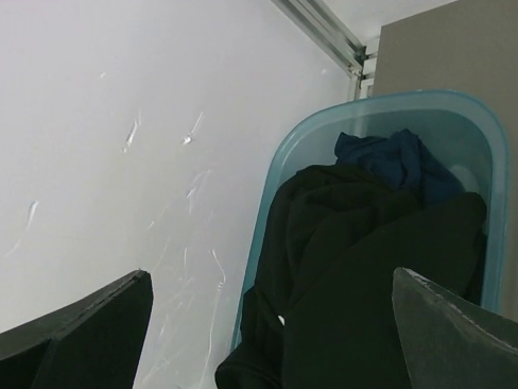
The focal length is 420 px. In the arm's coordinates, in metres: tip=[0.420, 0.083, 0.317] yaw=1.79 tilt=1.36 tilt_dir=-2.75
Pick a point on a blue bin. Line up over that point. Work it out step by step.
Blue bin: pixel (464, 134)
Going straight down, the gripper lands at: (494, 355)
Gap right in the image: about 0.029 m, ignoring height (the point only appears left of the landing spot because of the viewpoint)
Gap up in the image: about 0.179 m
Image right, in the arm's axes = (cos(yaw), sin(yaw)) = (cos(1.79), sin(1.79)) = (-0.217, 0.976)
Image up, in the arm's axes = (-sin(yaw), cos(yaw)) = (-0.976, -0.217)
Move = gap right * image right + gap up * image up = 0.029 * (-0.217, 0.976) + 0.179 * (-0.976, -0.217) = (-0.181, -0.011) m
Target = tip + move = (0.420, 0.083) + (-0.181, -0.011) = (0.239, 0.072) m
Length of the move = sqrt((-0.181)^2 + (-0.011)^2) = 0.181 m
Already lined up (within 0.02 m)? 0.181 >= 0.02, so no
